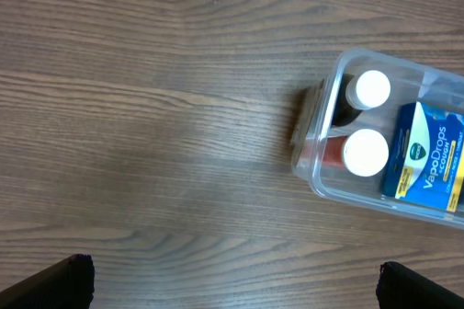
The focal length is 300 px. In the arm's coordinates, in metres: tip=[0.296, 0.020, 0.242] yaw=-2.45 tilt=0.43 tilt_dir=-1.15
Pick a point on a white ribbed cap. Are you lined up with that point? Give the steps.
White ribbed cap: at (365, 153)
Spot straight below the gripper: (207, 186)
Error right in the picture ≈ 0.109 m
Error up in the picture ≈ 0.039 m
Picture right, in the arm's axes = (cos(yaw), sin(yaw)) = (cos(-2.45), sin(-2.45)) = (-0.770, -0.638)
Picture up, in the arm's axes = (-sin(yaw), cos(yaw)) = (0.638, -0.770)
Move = error right × picture right + error up × picture up = 0.109 × (-0.770, -0.638) + 0.039 × (0.638, -0.770) = (-0.059, -0.100) m
Goal = tip + move = (0.296, 0.020) + (-0.059, -0.100) = (0.237, -0.080) m
Length of the move = √((-0.059)² + (-0.100)²) = 0.116 m
Lined up (within 0.02 m)? 0.116 ≥ 0.02, so no
